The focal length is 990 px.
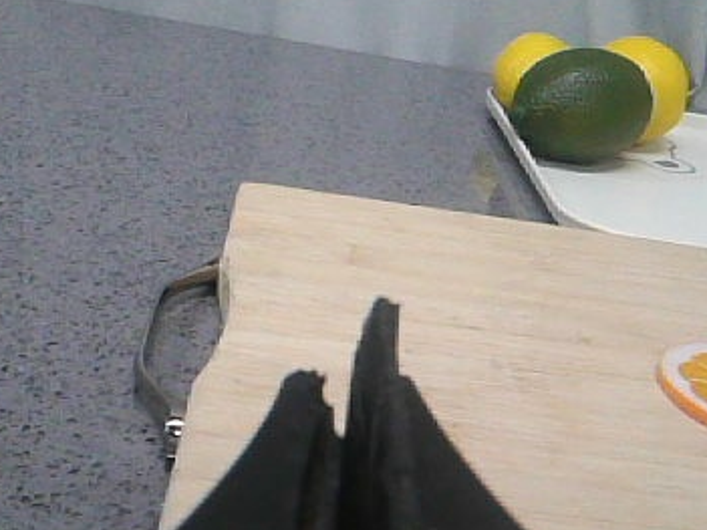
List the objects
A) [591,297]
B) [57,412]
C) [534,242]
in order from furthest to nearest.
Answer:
[534,242]
[591,297]
[57,412]

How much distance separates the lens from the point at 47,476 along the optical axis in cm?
24.7

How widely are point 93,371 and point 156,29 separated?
1.531ft

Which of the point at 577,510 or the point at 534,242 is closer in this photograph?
the point at 577,510

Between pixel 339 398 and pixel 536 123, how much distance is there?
1.030ft

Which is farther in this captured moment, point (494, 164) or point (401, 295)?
point (494, 164)

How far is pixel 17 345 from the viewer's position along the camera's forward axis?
0.30 meters

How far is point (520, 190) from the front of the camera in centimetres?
51.3

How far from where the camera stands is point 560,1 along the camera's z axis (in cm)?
75.0

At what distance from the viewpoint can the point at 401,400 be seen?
0.11 m

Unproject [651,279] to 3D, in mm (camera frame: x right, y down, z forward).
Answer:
(118, 5, 391)

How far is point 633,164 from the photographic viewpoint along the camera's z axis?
1.940 feet

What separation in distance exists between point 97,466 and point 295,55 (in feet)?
1.65

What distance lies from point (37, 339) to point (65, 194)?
120 mm

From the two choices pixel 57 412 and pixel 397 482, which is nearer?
pixel 397 482

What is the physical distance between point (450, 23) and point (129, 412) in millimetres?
549

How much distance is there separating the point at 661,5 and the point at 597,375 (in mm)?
522

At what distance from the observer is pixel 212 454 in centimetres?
24.0

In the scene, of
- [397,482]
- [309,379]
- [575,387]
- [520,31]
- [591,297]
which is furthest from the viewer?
[520,31]

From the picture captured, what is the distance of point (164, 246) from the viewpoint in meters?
0.38

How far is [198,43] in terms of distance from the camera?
69.3 cm

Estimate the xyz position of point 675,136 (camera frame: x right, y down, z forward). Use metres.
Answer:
(0.220, -0.088, 0.670)

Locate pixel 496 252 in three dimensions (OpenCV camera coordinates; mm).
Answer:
(56, -5, 388)
